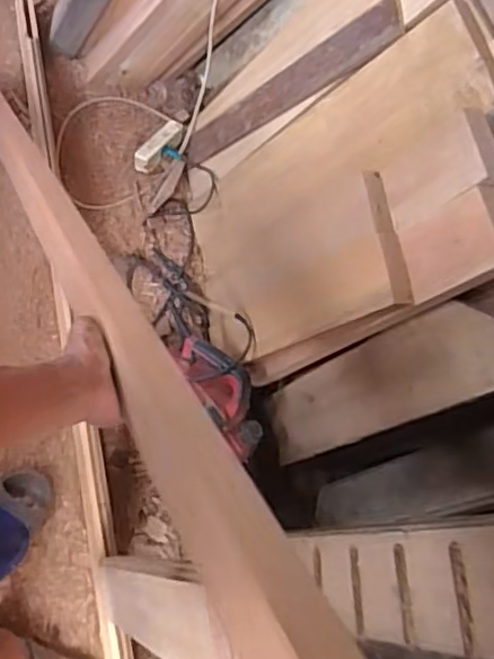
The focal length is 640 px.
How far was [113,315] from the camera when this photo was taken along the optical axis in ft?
2.241

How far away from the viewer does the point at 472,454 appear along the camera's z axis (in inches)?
43.06

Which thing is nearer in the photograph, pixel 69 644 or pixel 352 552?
pixel 352 552

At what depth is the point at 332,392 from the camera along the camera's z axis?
1.199 metres

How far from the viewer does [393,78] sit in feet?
3.269

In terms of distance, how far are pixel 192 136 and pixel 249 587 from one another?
1.199m

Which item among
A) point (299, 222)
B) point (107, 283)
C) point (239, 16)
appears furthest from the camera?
point (239, 16)

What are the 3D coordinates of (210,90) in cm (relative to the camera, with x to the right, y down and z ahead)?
(-9.4, -63.1, 161.2)

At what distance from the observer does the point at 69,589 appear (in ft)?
4.134

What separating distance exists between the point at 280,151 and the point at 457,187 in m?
0.485

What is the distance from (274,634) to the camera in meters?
0.452

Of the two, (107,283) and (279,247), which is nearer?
(107,283)

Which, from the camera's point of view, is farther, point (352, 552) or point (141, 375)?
point (352, 552)

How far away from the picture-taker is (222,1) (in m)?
1.367

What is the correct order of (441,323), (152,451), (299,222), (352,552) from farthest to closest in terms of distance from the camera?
(299,222), (441,323), (352,552), (152,451)

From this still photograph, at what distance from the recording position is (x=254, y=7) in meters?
1.396

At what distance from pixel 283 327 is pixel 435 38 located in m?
0.548

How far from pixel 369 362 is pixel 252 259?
1.164 feet

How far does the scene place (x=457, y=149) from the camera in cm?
83.6

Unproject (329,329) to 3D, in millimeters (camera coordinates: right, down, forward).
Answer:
(130, -7, 1071)

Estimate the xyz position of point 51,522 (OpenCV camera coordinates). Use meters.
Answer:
(-0.377, 0.357, 1.289)

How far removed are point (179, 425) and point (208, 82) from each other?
49.64 inches

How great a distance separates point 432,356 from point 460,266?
181 millimetres
